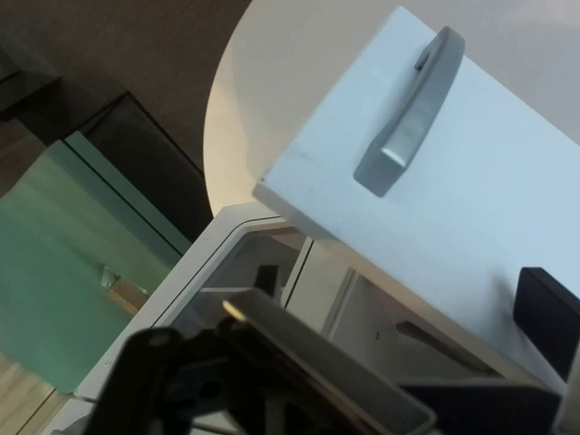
> How far is pixel <344, 228> away from pixel <281, 352>?
A) 0.15 m B) 0.08 m
B
> Is pixel <29, 357> less than 0.81 m out from the lens?
A) No B) Yes
A
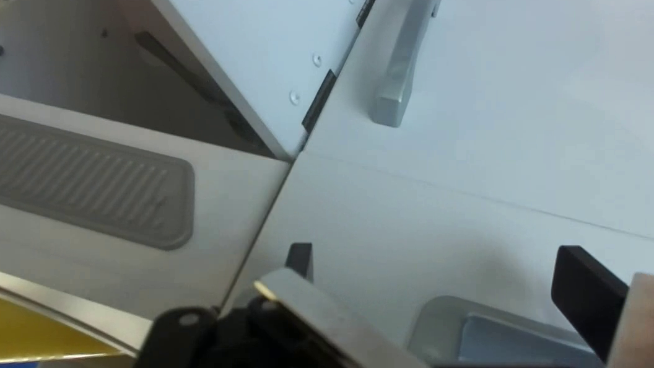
> How far is pixel <427, 164> away from pixel <246, 210>?
A) 0.09 m B) 0.05 m
A
> Is pixel <427, 164> less than 0.4 m out from the lens?
A) Yes B) No
A
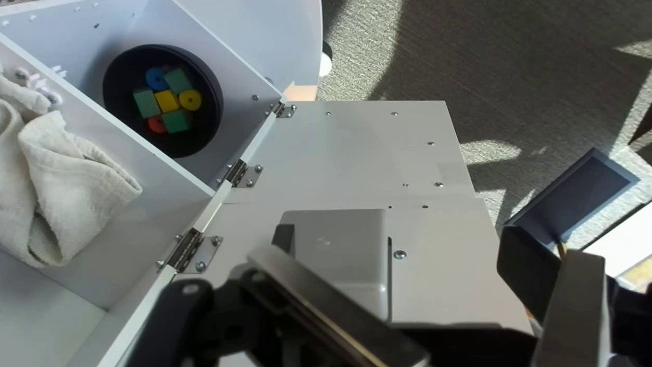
> How far is pixel <163, 342> away from pixel <542, 265>?
A) 0.27 m B) 0.12 m C) 0.06 m D) 0.03 m
B
> Is pixel <163, 342> less than 0.041 m out from the lens?
A) No B) Yes
A
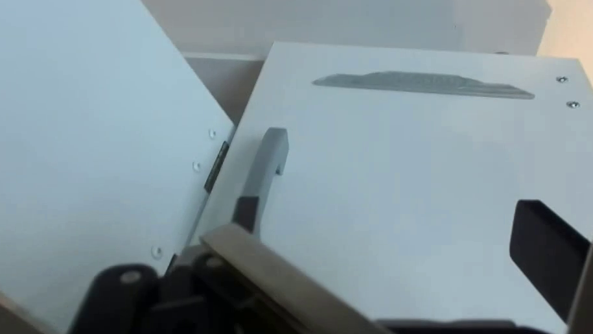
> How far is pixel <546, 124> away from pixel <498, 295>?
A) 0.14 m B) 0.26 m
A
> Is pixel <351, 21> less than 0.2 m out from the lens?
A) No B) Yes
A
